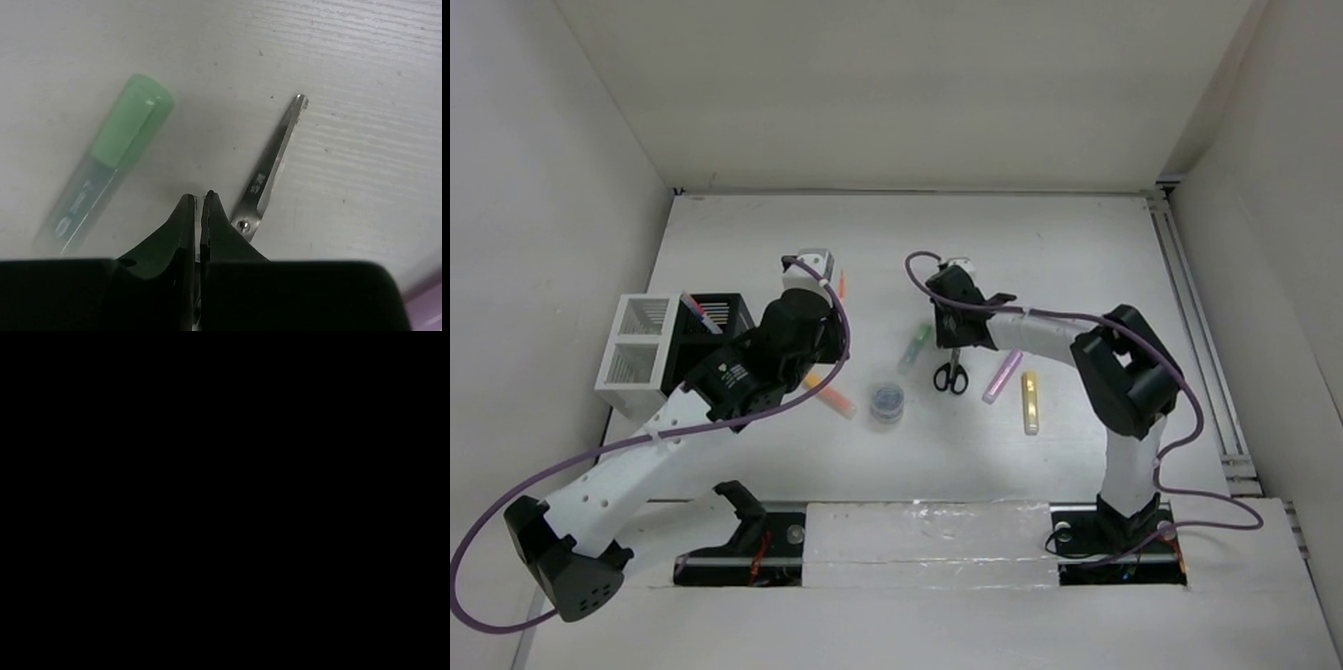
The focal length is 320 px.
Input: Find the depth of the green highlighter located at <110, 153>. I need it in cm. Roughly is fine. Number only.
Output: 15
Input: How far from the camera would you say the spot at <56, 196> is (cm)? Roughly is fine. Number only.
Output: 17
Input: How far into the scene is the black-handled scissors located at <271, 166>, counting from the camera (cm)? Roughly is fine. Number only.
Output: 16
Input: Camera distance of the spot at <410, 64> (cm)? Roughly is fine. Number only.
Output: 14
